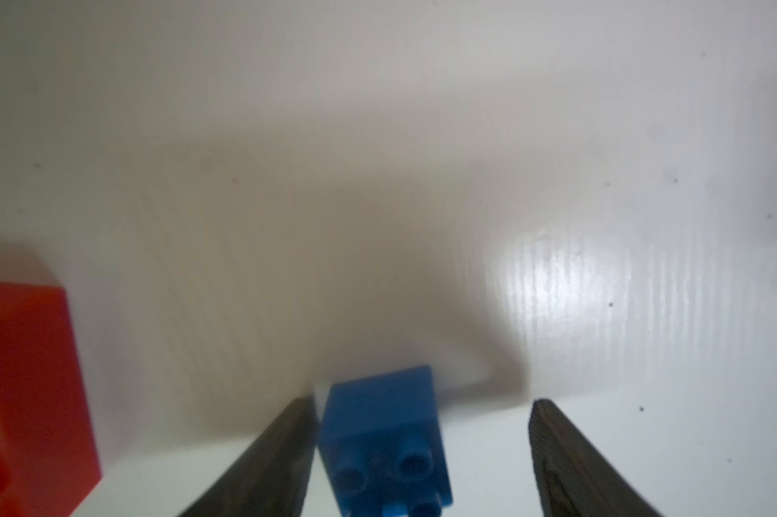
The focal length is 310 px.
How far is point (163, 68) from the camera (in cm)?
6.6
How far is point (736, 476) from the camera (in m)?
0.120
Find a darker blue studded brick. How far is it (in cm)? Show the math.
Location: (379, 441)
Edge pixels: (322, 459), (440, 440)
Apparent size = sqrt((440 - 322)^2 + (459 - 440)^2) = 120 px
Physical size: about 3.0 cm
Depth = focal length * physical size / apparent size = 310 * 3.0 / 120 = 7.8 cm
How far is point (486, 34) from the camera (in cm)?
6.8
